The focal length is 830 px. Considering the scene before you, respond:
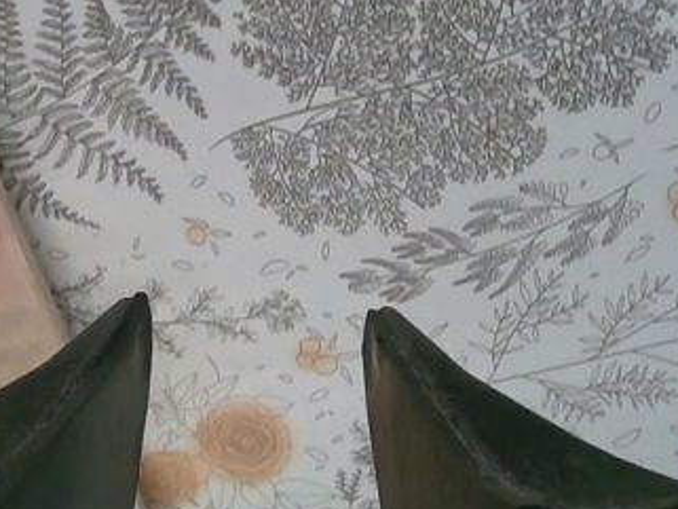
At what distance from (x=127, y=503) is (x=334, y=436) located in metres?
0.23

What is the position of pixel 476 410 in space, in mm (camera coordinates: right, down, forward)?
(15, 18, 97)

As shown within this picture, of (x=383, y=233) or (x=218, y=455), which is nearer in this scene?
(x=383, y=233)

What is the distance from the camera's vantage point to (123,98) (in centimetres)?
29.7

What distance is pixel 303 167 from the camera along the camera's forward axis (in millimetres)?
301

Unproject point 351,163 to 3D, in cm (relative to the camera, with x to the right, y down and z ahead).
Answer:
(0.4, -3.3, 29.9)

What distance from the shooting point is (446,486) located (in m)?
0.08

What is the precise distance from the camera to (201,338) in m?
0.33

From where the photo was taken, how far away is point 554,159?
292mm

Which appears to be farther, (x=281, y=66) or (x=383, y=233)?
(x=383, y=233)

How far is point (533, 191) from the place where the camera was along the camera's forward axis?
0.30 meters

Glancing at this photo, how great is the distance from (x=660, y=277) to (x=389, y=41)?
0.13 metres

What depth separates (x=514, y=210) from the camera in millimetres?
300

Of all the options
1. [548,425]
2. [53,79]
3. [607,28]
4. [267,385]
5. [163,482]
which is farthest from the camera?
[163,482]

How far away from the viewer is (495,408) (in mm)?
98

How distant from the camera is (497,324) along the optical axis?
31.8cm

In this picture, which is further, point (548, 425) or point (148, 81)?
point (148, 81)

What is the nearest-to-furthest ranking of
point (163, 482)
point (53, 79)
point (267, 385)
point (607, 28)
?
1. point (607, 28)
2. point (53, 79)
3. point (267, 385)
4. point (163, 482)

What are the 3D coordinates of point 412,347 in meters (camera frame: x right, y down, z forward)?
(0.010, 0.013, 0.120)

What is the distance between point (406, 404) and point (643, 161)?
21.6 centimetres

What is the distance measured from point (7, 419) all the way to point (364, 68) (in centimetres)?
21.8

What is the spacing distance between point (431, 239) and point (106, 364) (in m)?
0.21

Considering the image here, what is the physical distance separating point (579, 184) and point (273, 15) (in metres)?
0.12
